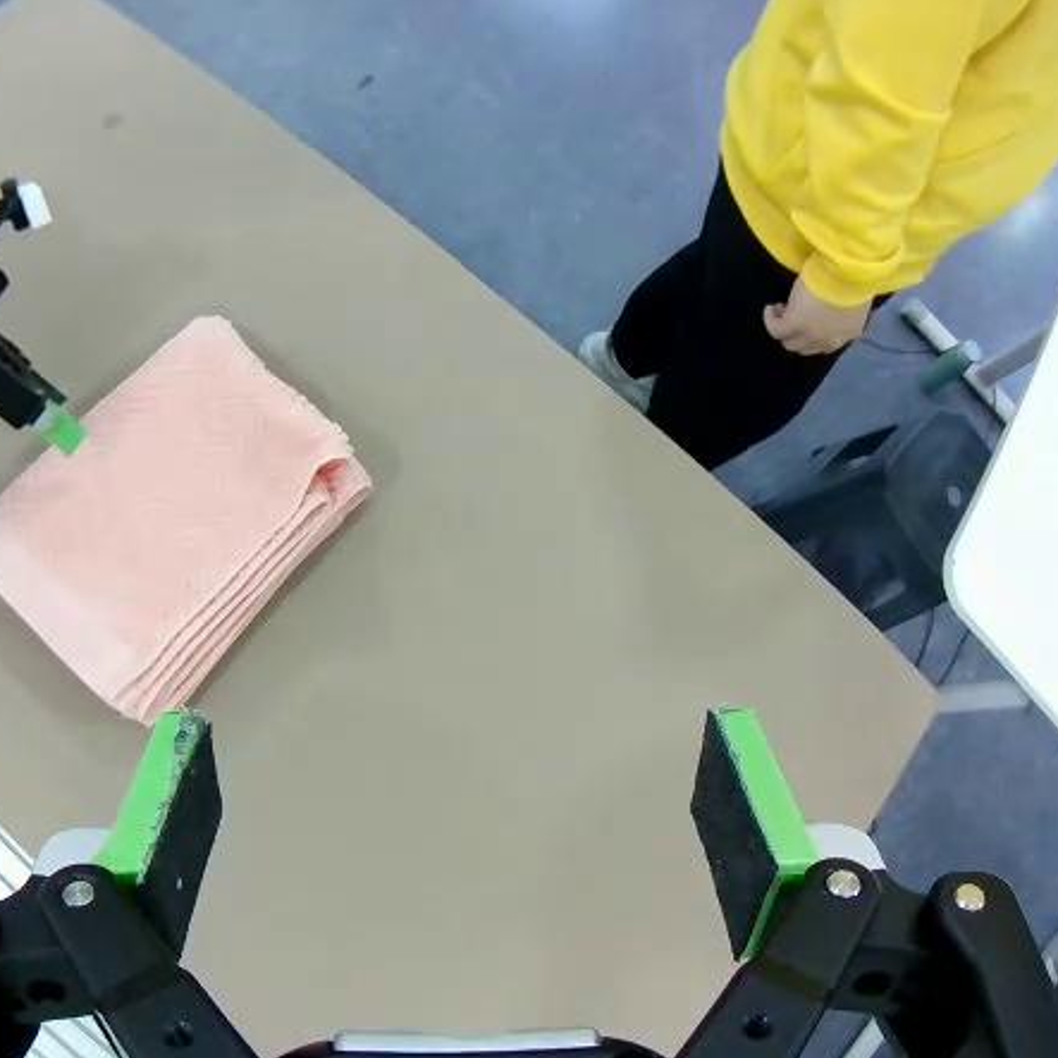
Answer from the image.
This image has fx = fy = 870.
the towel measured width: 26 centimeters.
